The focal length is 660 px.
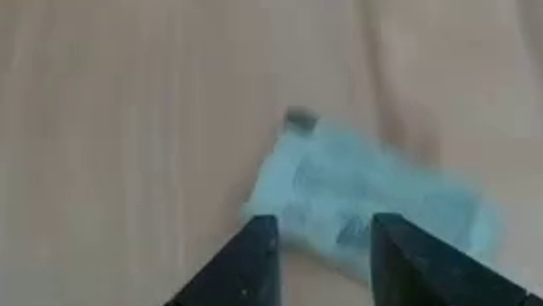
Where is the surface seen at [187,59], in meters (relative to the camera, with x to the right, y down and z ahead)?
(-0.020, -0.023, 0.158)

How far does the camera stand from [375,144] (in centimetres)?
15.8

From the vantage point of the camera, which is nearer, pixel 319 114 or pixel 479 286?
pixel 479 286

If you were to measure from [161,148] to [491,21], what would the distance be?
0.102 metres

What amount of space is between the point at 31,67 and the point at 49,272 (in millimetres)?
48

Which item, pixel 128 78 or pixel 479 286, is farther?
pixel 128 78

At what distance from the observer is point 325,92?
0.162 m

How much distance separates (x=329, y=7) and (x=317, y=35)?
0.035ft

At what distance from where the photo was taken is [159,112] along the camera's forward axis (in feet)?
0.492

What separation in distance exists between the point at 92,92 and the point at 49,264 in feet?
0.132

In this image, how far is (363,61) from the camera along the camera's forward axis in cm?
16.9

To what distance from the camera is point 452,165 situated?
6.35 inches

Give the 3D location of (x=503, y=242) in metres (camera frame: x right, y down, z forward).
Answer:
(0.054, 0.021, 0.155)

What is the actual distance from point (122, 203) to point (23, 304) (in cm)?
2.8

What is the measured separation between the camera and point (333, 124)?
0.159 metres

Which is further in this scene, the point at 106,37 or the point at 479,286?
the point at 106,37

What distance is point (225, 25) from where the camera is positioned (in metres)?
0.165

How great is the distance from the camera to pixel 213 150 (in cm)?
14.9

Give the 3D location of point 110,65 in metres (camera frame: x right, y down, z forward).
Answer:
(-0.038, -0.021, 0.153)

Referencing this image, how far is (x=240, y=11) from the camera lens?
16.8 cm

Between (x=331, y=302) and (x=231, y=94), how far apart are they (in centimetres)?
5.3
